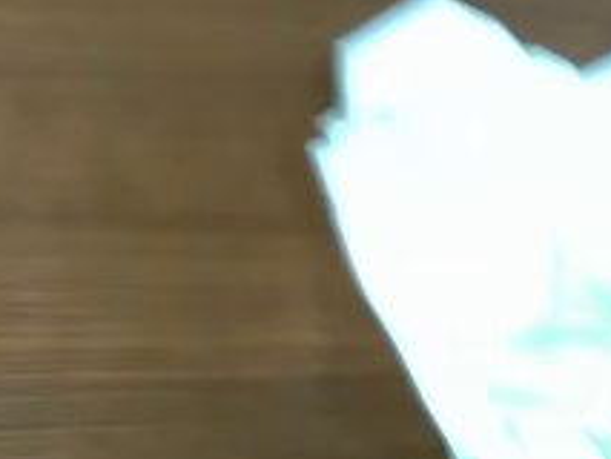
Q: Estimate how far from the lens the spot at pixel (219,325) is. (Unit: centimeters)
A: 32.8 centimeters
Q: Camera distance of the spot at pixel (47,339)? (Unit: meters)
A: 0.303 meters
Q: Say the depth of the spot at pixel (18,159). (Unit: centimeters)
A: 31.3 centimeters
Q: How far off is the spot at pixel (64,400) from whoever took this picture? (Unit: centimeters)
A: 30.0 centimeters
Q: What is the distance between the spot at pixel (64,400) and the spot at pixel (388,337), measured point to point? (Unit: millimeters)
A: 121 millimeters
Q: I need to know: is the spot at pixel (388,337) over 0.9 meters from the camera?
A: No
